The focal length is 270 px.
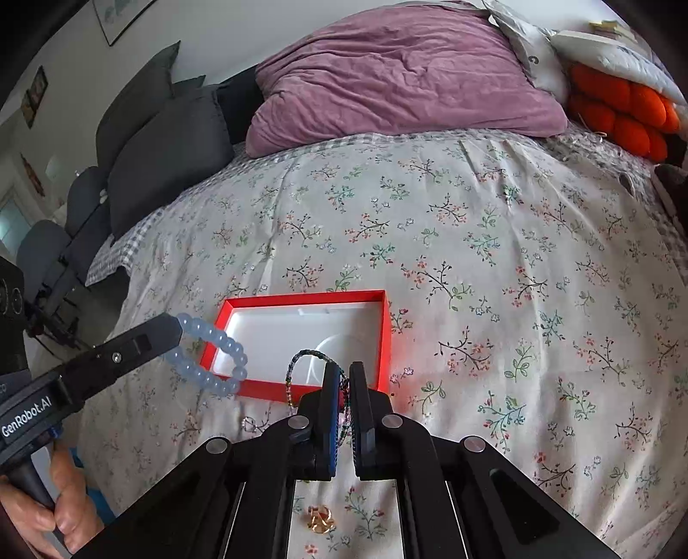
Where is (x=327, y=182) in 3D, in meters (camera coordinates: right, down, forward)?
(-0.030, -0.192, 0.396)

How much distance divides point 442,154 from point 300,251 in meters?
0.280

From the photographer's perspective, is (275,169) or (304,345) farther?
(275,169)

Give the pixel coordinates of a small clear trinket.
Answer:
(250, 423)

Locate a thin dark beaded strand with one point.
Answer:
[306,352]

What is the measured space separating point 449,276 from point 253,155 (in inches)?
23.69

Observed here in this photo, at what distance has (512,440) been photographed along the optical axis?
171mm

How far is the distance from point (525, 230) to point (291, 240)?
1.074 ft

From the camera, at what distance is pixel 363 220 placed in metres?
0.357

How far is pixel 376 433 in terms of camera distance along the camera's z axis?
0.240 feet

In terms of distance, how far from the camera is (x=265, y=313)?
272 millimetres

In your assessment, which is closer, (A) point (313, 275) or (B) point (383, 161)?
(A) point (313, 275)

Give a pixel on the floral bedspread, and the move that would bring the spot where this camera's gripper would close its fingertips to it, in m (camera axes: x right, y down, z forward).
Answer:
[494,267], offset (0.169, -0.077, 0.139)

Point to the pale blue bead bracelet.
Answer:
(211, 357)

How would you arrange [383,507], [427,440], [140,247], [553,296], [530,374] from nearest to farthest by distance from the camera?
[427,440], [383,507], [530,374], [553,296], [140,247]

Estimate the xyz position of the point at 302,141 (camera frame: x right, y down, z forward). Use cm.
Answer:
(-10.2, -38.4, 54.4)

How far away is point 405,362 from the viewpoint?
0.244 metres

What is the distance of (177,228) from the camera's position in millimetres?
519

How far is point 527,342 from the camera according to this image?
8.30 inches

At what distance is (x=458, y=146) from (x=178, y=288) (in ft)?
1.845

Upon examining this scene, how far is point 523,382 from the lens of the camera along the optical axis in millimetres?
193
